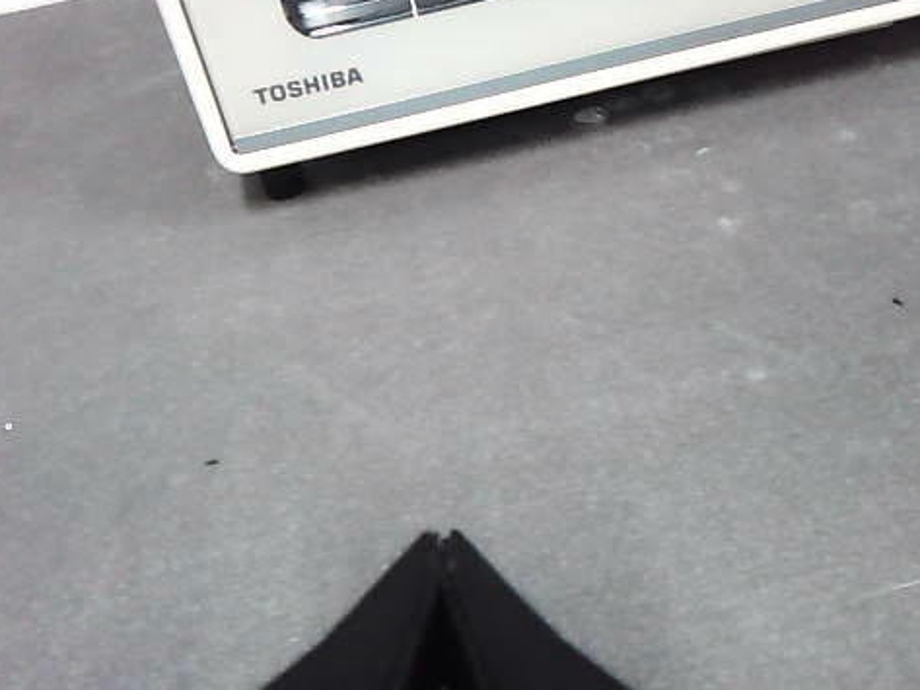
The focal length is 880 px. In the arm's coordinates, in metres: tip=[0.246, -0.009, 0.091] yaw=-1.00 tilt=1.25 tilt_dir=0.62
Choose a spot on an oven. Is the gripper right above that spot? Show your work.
Oven: at (582, 14)
Spot straight below the gripper: below the picture
Gap right in the picture ≈ 0.055 m
Gap up in the picture ≈ 0.281 m
Picture right, in the arm's axes = (cos(yaw), sin(yaw)) = (cos(-1.00), sin(-1.00)) = (0.540, -0.841)
Picture up, in the arm's axes = (-sin(yaw), cos(yaw)) = (0.841, 0.540)
Move = gap right × picture right + gap up × picture up = 0.055 × (0.540, -0.841) + 0.281 × (0.841, 0.540) = (0.266, 0.105) m
New position = tip + move = (0.246, -0.009) + (0.266, 0.105) = (0.512, 0.096) m
Length of the move = √(0.266² + 0.105²) = 0.286 m
Lined up (within 0.02 m)? 0.286 ≥ 0.02, so no
